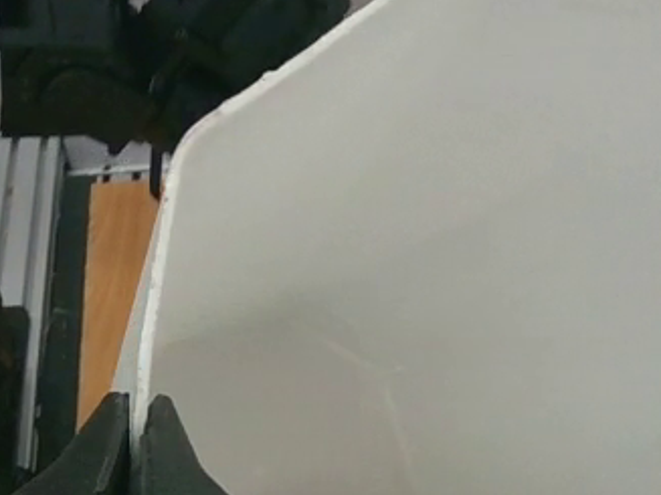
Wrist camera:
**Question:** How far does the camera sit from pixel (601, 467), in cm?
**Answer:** 23.5 cm.

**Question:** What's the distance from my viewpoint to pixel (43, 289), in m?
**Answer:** 0.746 m.

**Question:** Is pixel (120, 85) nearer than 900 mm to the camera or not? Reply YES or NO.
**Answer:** YES.

